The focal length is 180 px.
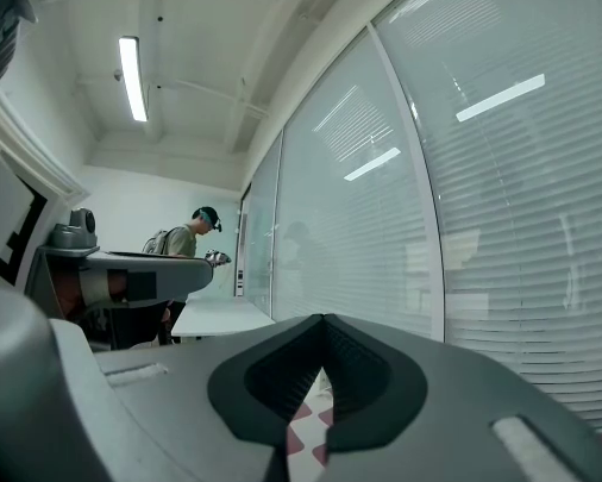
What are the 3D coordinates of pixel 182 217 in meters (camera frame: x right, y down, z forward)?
(-1.923, -0.356, 2.701)

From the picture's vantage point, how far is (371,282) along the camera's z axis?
0.517 metres

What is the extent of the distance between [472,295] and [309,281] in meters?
0.643

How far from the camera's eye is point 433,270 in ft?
1.119

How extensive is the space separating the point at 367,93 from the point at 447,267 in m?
0.712

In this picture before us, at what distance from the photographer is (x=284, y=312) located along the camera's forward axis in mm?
1037

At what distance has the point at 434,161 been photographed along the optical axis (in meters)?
0.350

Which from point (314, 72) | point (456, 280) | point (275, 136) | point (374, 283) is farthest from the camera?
point (275, 136)

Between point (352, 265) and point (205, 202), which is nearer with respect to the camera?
point (352, 265)

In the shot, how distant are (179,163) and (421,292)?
146.68 inches

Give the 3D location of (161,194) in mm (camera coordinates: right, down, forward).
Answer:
(-2316, -713, 2586)

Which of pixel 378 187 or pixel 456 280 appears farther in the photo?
pixel 378 187

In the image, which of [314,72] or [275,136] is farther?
[275,136]

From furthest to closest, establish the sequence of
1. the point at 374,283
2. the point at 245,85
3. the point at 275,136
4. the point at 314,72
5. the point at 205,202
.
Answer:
1. the point at 205,202
2. the point at 245,85
3. the point at 275,136
4. the point at 314,72
5. the point at 374,283

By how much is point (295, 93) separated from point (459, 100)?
1434mm

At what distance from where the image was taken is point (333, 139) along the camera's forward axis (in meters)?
0.749

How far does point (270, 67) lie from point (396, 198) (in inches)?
97.58

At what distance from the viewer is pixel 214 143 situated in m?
3.082

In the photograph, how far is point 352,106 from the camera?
64.3 centimetres

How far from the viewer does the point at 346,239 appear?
0.629 metres

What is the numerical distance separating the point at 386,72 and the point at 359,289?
2.699 ft

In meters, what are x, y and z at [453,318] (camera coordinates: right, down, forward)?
(0.326, 0.178, 0.296)

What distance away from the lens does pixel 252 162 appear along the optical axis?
8.093ft
